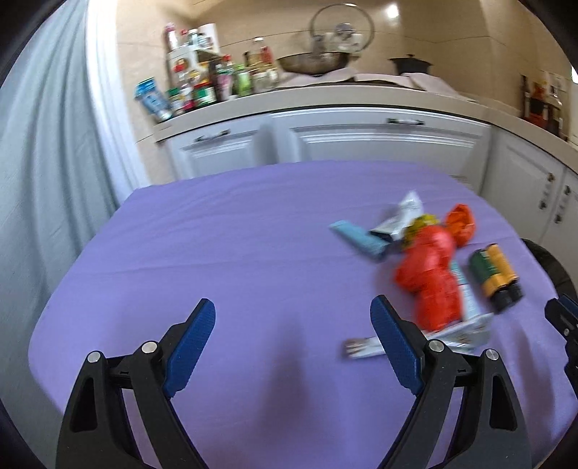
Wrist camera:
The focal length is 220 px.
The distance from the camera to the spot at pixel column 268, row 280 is 215 mm.
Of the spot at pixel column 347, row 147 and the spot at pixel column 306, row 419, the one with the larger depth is the spot at pixel column 347, row 147.
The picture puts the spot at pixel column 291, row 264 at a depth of 227 mm.
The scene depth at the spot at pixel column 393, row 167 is 395 mm.
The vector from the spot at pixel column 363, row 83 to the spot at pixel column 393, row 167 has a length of 374 mm.
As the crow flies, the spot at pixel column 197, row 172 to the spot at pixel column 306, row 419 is 776 mm.
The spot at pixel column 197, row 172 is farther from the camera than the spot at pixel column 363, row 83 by 169 mm.
